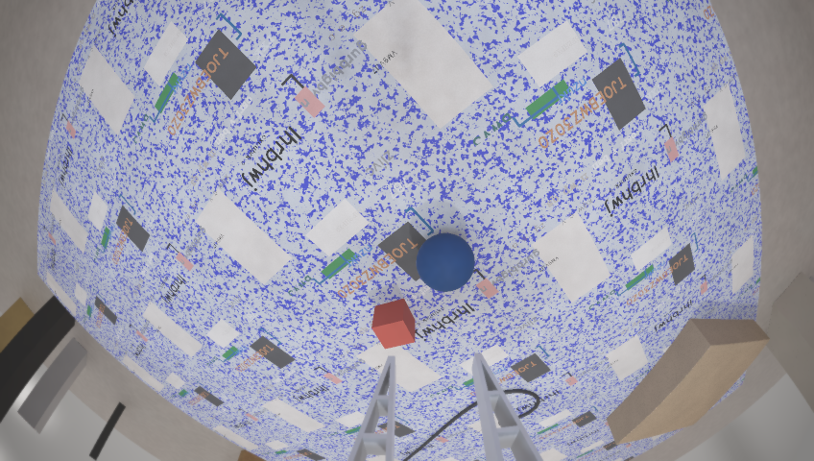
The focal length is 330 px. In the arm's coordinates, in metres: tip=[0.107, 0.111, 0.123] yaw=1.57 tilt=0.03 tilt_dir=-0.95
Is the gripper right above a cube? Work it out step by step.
Cube: at (394, 324)
Where the gripper would land: (426, 216)
Offset right in the image ≈ -0.024 m
Offset up in the image ≈ -0.077 m
Image right, in the arm's axes = (cos(yaw), sin(yaw)) = (cos(1.57), sin(1.57)) = (0.001, 1.000)
Image up, in the arm's axes = (-sin(yaw), cos(yaw)) = (-1.000, 0.001)
Move = offset right × image right + offset up × image up = -0.024 × (0.001, 1.000) + (-0.077) × (-1.000, 0.001) = (0.077, -0.024) m
Target = tip + move = (0.107, 0.111) + (0.077, -0.024) = (0.184, 0.087) m
Length of the move = √(0.077² + (-0.024)²) = 0.081 m
Lined up (within 0.02 m)? 0.081 ≥ 0.02, so no
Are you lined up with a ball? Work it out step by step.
Ball: at (445, 262)
Where the gripper would land: (426, 216)
Offset right in the image ≈ 0.011 m
Offset up in the image ≈ -0.014 m
Image right, in the arm's axes = (cos(yaw), sin(yaw)) = (cos(1.57), sin(1.57)) = (0.001, 1.000)
Image up, in the arm's axes = (-sin(yaw), cos(yaw)) = (-1.000, 0.001)
Move = offset right × image right + offset up × image up = 0.011 × (0.001, 1.000) + (-0.014) × (-1.000, 0.001) = (0.014, 0.011) m
Target = tip + move = (0.107, 0.111) + (0.014, 0.011) = (0.121, 0.122) m
Length of the move = √(0.014² + 0.011²) = 0.018 m
Lined up (within 0.02 m)? 0.018 < 0.02, so yes
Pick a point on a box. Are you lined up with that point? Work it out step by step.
Box: at (688, 377)
Where the gripper would land: (426, 216)
Offset right in the image ≈ 0.322 m
Offset up in the image ≈ -0.185 m
Image right, in the arm's axes = (cos(yaw), sin(yaw)) = (cos(1.57), sin(1.57)) = (0.001, 1.000)
Image up, in the arm's axes = (-sin(yaw), cos(yaw)) = (-1.000, 0.001)
Move = offset right × image right + offset up × image up = 0.322 × (0.001, 1.000) + (-0.185) × (-1.000, 0.001) = (0.185, 0.322) m
Target = tip + move = (0.107, 0.111) + (0.185, 0.322) = (0.292, 0.433) m
Length of the move = √(0.185² + 0.322²) = 0.371 m
Lined up (within 0.02 m)? 0.371 ≥ 0.02, so no
